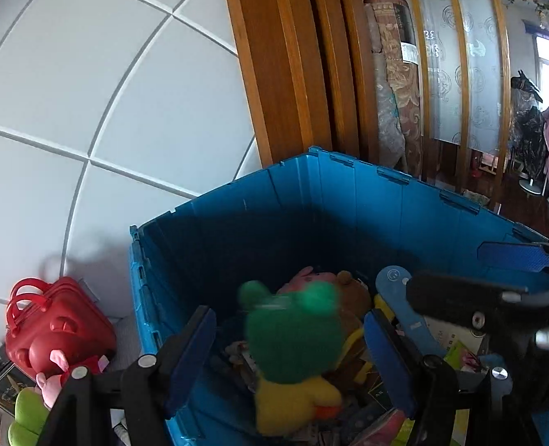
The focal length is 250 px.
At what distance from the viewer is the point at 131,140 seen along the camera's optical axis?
514mm

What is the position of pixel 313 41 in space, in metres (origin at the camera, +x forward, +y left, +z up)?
(0.552, -0.097, 0.496)

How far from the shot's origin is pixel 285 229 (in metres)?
0.552

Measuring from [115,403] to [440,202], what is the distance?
1.252 feet

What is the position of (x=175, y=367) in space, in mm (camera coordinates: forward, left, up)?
(70, 34, -47)

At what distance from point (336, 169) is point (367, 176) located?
76 millimetres

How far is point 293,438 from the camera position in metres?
0.232

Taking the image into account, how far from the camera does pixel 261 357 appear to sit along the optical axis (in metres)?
0.249

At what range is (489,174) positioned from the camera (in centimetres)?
242.2

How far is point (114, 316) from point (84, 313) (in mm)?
191

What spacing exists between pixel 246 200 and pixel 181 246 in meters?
0.152

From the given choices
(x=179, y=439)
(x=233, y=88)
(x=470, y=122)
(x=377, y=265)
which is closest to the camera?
(x=179, y=439)

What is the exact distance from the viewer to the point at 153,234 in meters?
0.410

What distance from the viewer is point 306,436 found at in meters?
0.233

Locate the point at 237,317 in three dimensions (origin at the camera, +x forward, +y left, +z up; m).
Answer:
(0.548, 0.086, -0.216)

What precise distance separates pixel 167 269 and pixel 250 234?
182 millimetres

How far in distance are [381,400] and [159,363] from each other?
0.255 meters

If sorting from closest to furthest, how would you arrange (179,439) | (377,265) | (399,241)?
(179,439), (399,241), (377,265)

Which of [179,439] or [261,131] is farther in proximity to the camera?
[261,131]

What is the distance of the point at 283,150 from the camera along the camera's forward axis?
2.218 feet

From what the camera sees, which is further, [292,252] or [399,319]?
[292,252]

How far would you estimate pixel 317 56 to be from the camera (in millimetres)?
578

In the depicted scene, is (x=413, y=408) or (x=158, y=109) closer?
(x=413, y=408)
